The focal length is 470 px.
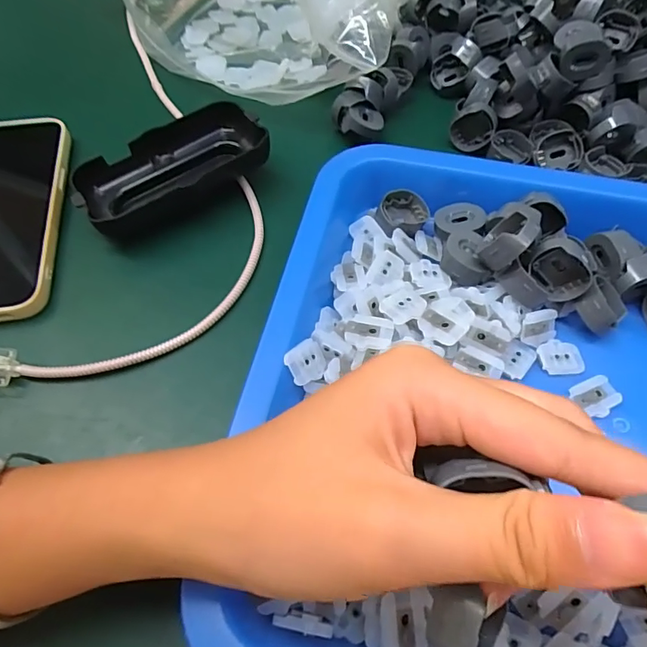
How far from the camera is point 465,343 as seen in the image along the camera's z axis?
8.80 inches

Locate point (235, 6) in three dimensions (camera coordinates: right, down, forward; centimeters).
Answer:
(-7.4, -26.6, 39.8)

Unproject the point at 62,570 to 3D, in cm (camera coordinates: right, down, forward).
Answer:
(-7.3, 6.9, 13.3)

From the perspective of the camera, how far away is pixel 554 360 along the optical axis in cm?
22.7

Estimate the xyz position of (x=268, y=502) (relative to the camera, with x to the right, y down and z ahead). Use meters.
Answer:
(-0.013, 0.044, 0.116)

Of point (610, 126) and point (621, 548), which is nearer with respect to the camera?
point (621, 548)

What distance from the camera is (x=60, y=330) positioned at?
0.240 m

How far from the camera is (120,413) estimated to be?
218 millimetres

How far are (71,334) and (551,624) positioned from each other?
0.244 metres

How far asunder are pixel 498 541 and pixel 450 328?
4.91 inches

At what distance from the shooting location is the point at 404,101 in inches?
13.55

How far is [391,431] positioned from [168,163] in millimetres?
241

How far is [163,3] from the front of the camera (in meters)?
0.381

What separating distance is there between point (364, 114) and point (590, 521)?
282 millimetres

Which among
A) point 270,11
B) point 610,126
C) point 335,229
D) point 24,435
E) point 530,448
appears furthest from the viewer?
point 270,11

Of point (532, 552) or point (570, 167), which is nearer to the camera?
point (532, 552)

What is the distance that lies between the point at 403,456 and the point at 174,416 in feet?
0.436

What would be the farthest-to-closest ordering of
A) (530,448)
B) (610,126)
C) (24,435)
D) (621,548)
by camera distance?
(610,126) > (24,435) > (530,448) > (621,548)

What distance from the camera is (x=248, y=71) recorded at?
0.349 m

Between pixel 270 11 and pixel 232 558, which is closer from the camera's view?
pixel 232 558

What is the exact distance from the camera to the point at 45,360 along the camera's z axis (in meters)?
0.227

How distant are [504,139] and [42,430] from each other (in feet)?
1.036

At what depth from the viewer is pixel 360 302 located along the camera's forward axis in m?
0.228
